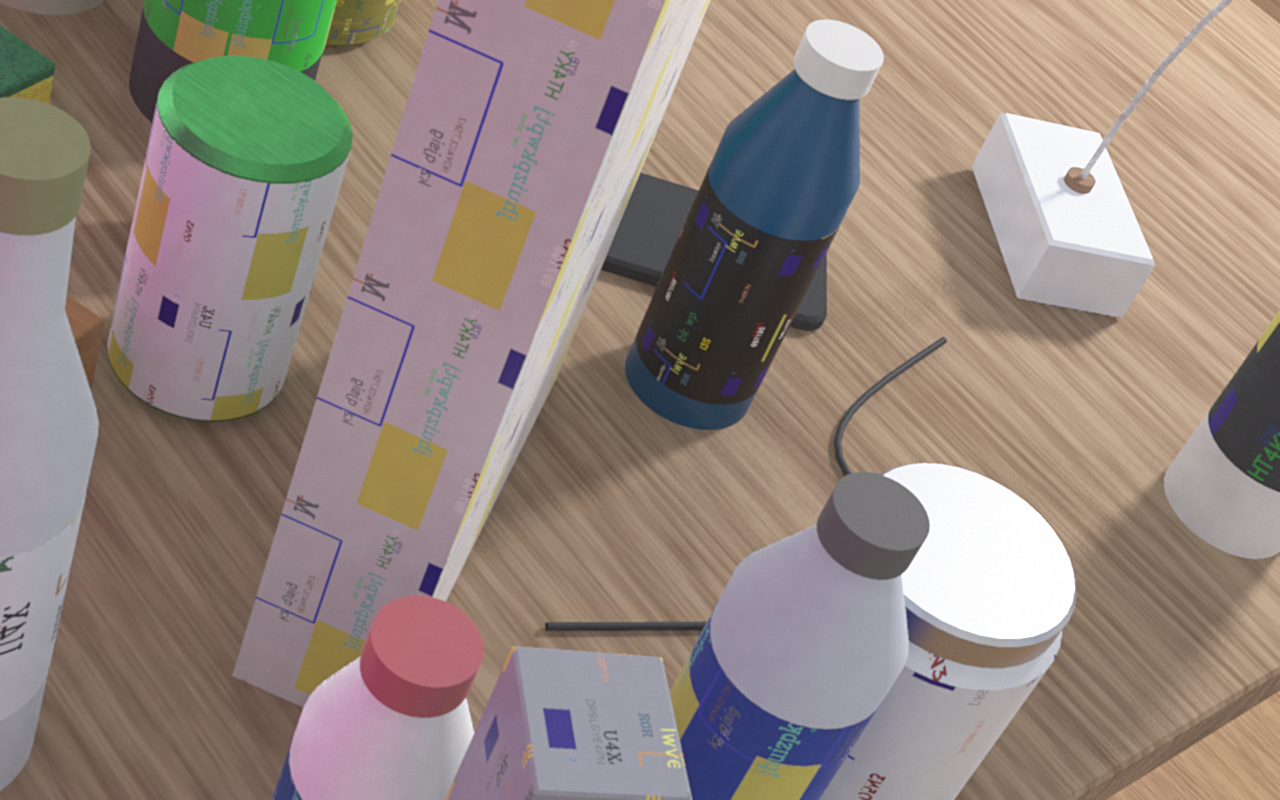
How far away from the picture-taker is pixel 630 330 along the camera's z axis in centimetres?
87.5

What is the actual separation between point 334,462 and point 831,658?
0.512 ft

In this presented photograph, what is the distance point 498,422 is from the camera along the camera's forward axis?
1.918 feet

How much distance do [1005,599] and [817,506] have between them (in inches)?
6.73

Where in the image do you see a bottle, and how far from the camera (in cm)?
(756, 235), 77.7 cm

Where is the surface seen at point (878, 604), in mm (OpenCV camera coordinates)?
(69, 59, 602)

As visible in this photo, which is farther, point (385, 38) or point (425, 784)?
point (385, 38)

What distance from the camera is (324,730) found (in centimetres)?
54.8

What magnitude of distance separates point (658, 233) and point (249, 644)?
31.8 centimetres

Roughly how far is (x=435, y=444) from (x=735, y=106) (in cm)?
46.8

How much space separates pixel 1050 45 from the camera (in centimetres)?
117.3

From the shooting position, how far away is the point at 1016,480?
886 millimetres

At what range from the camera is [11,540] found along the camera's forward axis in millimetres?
539

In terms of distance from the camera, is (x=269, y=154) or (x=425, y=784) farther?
(x=269, y=154)

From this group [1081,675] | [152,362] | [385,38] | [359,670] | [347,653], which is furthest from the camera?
[385,38]

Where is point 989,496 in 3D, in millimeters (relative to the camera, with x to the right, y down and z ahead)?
(118, 33, 705)

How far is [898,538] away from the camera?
589 millimetres

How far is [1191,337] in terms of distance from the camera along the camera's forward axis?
1007mm
